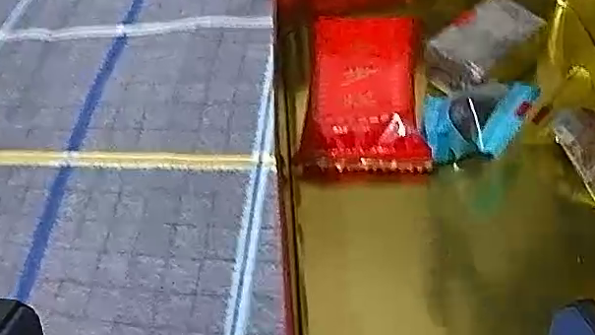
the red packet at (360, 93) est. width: 5.1 centimetres
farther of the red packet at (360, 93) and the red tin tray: the red packet
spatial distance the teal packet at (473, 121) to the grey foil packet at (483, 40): 5.4 centimetres
